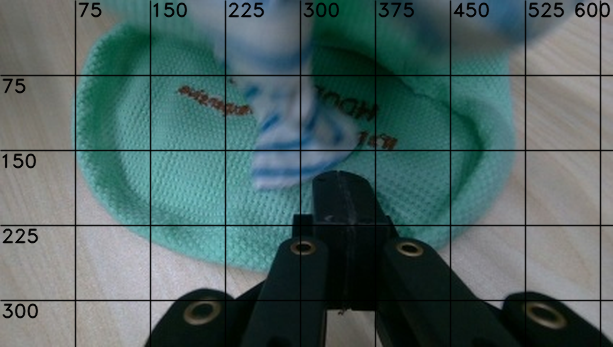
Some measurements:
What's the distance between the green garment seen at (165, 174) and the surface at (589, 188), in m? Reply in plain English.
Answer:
Around 0.159 m.
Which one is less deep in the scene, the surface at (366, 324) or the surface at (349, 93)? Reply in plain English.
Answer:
The surface at (366, 324), it seems.
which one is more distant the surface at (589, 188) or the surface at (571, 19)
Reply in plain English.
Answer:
Probably the surface at (571, 19).
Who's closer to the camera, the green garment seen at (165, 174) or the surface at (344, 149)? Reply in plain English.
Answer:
The surface at (344, 149) is nearer the lens.
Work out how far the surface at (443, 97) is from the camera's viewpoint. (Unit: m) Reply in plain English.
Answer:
0.126 m.
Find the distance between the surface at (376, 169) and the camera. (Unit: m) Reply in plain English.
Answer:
Looks like 0.104 m.
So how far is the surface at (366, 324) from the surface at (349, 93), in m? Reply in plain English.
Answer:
It's about 0.088 m.
